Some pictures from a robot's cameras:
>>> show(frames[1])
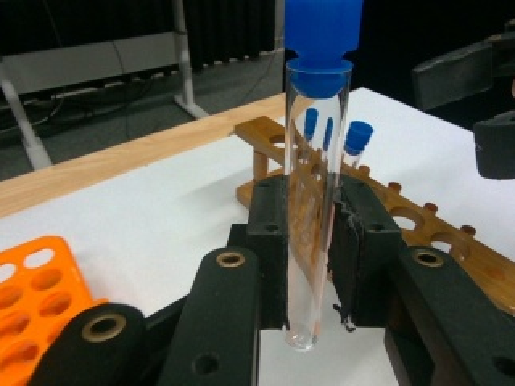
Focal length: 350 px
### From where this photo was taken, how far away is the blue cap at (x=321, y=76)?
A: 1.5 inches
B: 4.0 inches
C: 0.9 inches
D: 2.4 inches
D

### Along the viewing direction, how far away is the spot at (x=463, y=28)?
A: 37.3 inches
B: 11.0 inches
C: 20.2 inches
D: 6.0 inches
A

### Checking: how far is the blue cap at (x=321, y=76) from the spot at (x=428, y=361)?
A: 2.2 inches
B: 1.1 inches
A

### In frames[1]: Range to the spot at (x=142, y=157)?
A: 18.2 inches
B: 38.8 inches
A

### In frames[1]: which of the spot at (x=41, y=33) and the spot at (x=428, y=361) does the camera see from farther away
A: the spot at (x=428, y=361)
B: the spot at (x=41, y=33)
B

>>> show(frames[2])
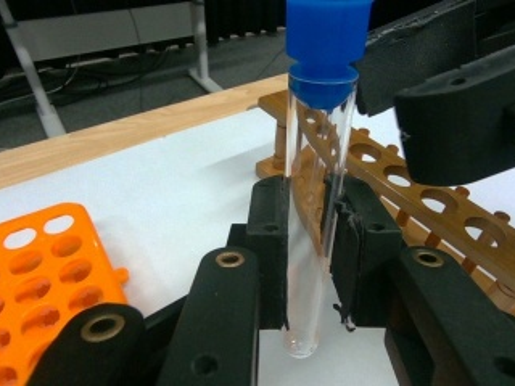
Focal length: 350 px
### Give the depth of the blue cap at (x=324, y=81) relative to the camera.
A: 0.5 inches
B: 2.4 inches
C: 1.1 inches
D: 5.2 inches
B

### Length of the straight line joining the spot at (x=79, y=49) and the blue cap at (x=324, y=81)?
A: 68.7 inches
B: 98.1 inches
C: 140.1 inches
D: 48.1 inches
A

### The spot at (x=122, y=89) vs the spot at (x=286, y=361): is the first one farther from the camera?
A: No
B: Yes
B

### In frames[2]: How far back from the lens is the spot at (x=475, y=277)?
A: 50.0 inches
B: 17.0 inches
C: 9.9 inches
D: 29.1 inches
C

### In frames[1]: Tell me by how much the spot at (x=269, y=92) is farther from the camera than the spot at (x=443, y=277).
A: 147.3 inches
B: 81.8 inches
B

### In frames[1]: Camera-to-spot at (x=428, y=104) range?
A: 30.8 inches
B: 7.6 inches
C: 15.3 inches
B

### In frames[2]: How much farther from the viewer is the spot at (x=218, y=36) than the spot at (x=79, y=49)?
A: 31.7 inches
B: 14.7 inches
A

